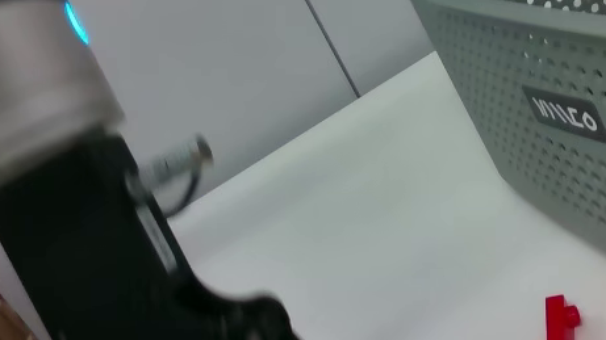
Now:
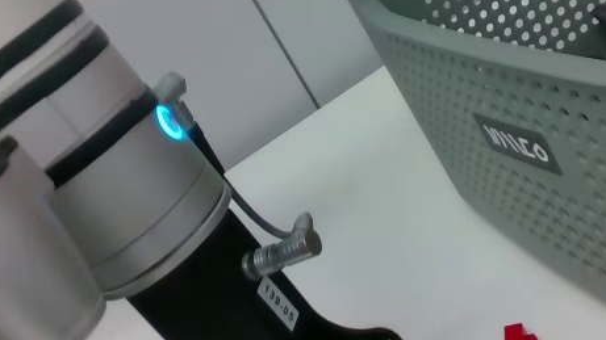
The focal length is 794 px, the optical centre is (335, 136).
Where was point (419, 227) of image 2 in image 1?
[460, 208]
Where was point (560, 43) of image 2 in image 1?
hidden
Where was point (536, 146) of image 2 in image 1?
[586, 115]
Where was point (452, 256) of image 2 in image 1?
[493, 234]
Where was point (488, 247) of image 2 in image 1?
[529, 226]
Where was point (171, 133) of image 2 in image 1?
moved
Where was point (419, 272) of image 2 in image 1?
[460, 249]
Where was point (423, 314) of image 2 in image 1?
[464, 288]
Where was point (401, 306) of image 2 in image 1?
[442, 280]
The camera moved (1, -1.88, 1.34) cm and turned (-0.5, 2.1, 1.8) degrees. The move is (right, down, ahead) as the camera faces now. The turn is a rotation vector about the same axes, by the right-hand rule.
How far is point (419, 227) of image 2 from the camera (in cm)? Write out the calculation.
In image 1: (460, 208)
Lens distortion: small
With the camera's turn undone = (460, 208) rotated by (0.5, -2.1, -1.8) degrees = (432, 197)
Parallax in y = 197 − 227 = -30 px
Pixels from centre = 197 − 136 = 61 px
Depth = (focal length × move down − pixels from centre × move ahead) / parallax = (794 × (-1.88) − 61 × 1.34) / (-30) = (-1492.72 − 81.74) / (-30) = -1574.46 / (-30) = 52.5 cm
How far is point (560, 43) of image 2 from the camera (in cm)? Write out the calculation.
In image 1: hidden, so can't triangulate
Depth by eye ≈ 54.6 cm
